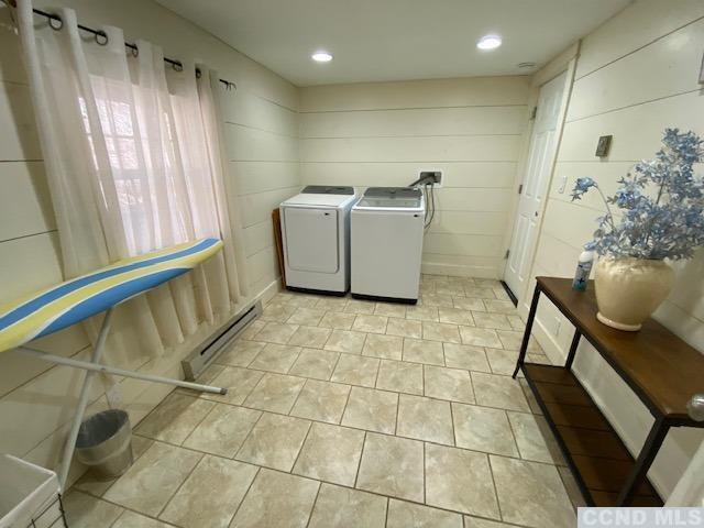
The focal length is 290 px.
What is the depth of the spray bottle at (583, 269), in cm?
141.9
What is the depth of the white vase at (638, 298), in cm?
105.0
